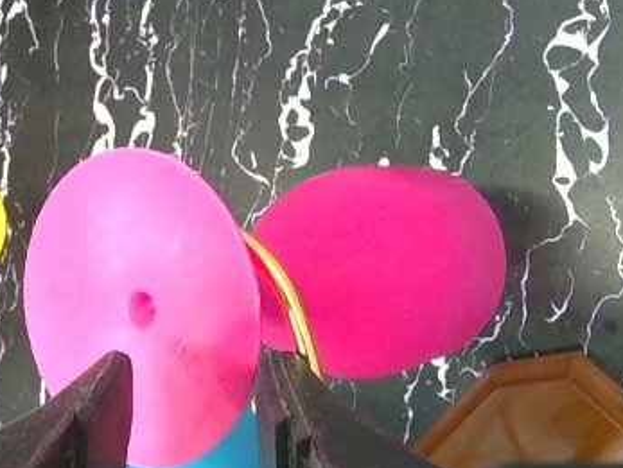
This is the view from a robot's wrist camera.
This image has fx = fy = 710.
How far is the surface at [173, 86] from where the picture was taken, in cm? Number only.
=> 49.5
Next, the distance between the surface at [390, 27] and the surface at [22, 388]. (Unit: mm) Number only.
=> 410
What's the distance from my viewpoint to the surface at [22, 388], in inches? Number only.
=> 22.5
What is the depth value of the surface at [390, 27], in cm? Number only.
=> 41.8
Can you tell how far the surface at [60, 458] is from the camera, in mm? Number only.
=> 86
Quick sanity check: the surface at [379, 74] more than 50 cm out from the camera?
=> No
